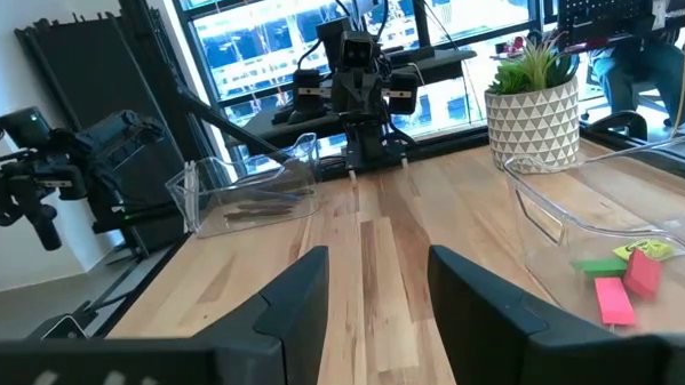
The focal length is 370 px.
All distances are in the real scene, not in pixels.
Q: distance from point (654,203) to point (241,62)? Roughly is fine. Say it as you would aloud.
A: Three hundred fifty-eight centimetres
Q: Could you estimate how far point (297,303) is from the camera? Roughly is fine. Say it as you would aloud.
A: Seven centimetres
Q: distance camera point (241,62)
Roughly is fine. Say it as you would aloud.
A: Three hundred fifty-two centimetres
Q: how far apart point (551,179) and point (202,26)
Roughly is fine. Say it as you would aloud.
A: Three hundred sixty-one centimetres
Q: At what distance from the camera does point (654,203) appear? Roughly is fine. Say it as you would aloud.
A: Forty-two centimetres
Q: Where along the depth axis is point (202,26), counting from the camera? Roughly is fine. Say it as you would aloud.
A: Three hundred forty-two centimetres
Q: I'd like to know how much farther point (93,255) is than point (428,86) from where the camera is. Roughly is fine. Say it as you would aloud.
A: Two hundred five centimetres
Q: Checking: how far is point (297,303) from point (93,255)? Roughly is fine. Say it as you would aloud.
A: Three hundred eighty centimetres
